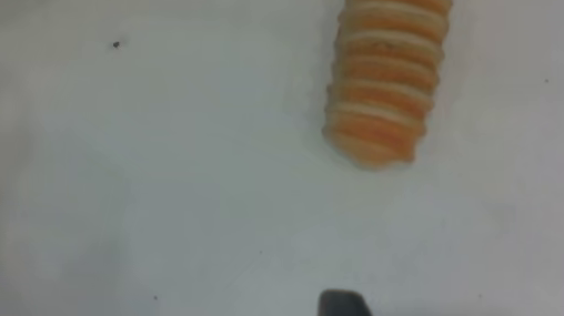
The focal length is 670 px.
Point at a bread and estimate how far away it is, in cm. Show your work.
Location: (393, 21)
Edges: (336, 40), (442, 58)
Apparent size = sqrt((442 - 336)^2 + (58 - 40)^2) = 108 px
Real size: about 6.3 cm
Distance from the camera = focal length * real size / apparent size = 670 * 6.3 / 108 = 39.1 cm
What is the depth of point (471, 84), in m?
0.423
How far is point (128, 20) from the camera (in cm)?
46.7
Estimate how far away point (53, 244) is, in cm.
43.8
